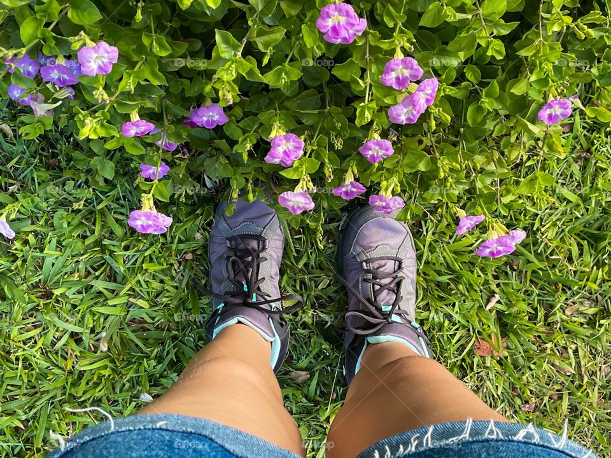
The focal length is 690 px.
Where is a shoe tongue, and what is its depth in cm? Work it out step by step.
Location: (244, 258)
Edges: (240, 281), (247, 234)
Apparent span = √((247 - 240)² + (281 - 234)²) = 48 px
Real span ≈ 6.4 cm
Depth = focal length · real span / apparent span = 690 · 6.4 / 48 = 92.0 cm
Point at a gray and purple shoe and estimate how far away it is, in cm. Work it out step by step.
Location: (378, 285)
Edges: (351, 380), (372, 207)
Apparent span = √((372 - 351)² + (380 - 207)²) = 174 px
Real span ≈ 23.2 cm
Depth = focal length · real span / apparent span = 690 · 23.2 / 174 = 92.0 cm
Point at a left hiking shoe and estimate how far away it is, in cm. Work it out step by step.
Location: (248, 275)
Edges: (238, 200), (273, 371)
Apparent span = √((273 - 238)² + (371 - 200)²) = 175 px
Real span ≈ 23.1 cm
Depth = focal length · real span / apparent span = 690 · 23.1 / 175 = 91.1 cm
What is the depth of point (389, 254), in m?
0.934
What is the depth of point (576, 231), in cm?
94.7
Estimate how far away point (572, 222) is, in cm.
94.8
